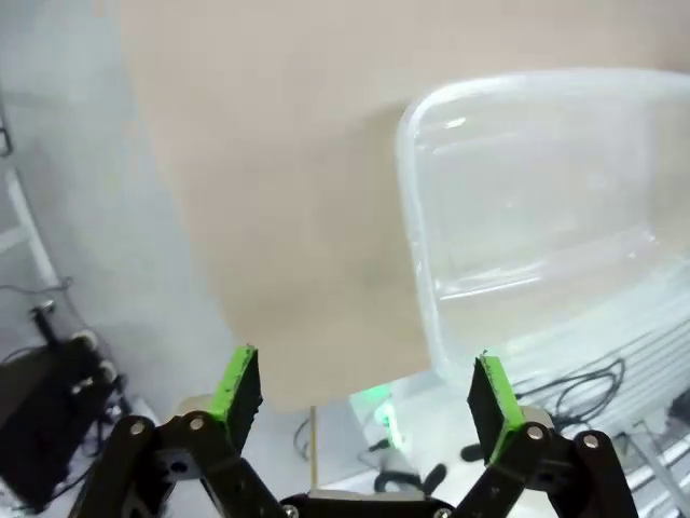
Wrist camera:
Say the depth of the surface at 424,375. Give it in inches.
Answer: around 19.7 in
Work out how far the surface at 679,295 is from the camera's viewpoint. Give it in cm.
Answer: around 53.3 cm
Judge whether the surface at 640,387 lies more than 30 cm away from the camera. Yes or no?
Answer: yes
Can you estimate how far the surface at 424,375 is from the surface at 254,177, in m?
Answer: around 0.343 m
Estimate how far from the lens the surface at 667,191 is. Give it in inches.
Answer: around 12.9 in
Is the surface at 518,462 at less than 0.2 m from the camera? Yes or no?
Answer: yes
